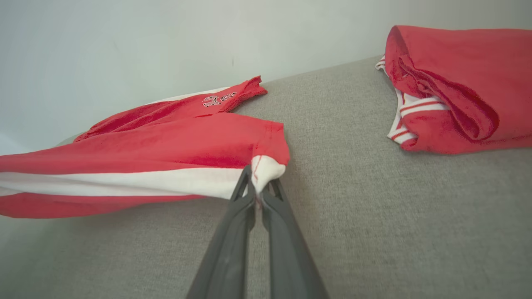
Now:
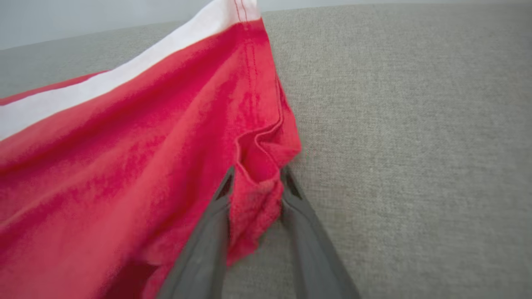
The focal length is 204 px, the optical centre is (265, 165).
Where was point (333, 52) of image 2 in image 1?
[269, 99]
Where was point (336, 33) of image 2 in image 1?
[273, 91]
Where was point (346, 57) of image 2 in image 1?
[274, 100]
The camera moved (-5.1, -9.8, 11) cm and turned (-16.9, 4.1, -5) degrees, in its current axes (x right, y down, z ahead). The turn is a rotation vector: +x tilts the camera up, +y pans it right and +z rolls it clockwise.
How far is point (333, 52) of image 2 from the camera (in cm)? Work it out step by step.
Same point in image 1: (269, 99)
Lens distortion: small
Corrected for the turn = (269, 99) rotated by (16.9, -4.1, 5) degrees = (263, 23)
Shift in x = 263 - 333 = -70 px
Pixels from centre = 263 - 265 = -2 px
Depth = (focal length × move right - pixels from centre × move ahead) / shift = (204 × (-5.1) - (-2) × 11) / (-70) = (-1040.4 - (-22)) / (-70) = -1018.4 / (-70) = 14.5 cm
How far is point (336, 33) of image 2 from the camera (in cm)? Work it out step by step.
Same point in image 1: (273, 91)
Lens distortion: small
Corrected for the turn = (273, 91) rotated by (16.9, -4.1, 5) degrees = (269, 13)
Shift in x = 269 - 336 = -67 px
Pixels from centre = 269 - 265 = 4 px
Depth = (focal length × move right - pixels from centre × move ahead) / shift = (204 × (-5.1) - 4 × 11) / (-67) = (-1040.4 - 44) / (-67) = -1084.4 / (-67) = 16.2 cm
